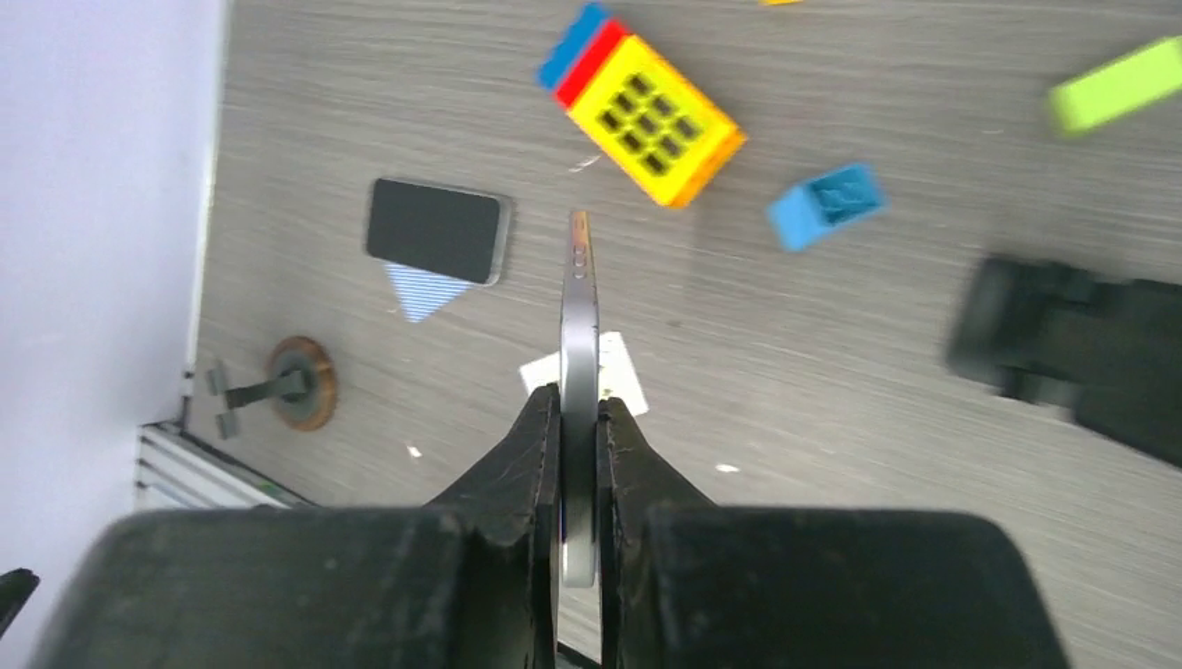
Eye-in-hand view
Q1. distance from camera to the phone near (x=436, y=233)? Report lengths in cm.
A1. around 49.6 cm

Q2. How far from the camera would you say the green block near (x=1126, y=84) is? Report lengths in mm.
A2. around 291 mm

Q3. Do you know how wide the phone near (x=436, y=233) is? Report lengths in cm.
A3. around 7.0 cm

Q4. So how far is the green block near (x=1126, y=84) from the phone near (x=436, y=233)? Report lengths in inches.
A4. around 17.4 in

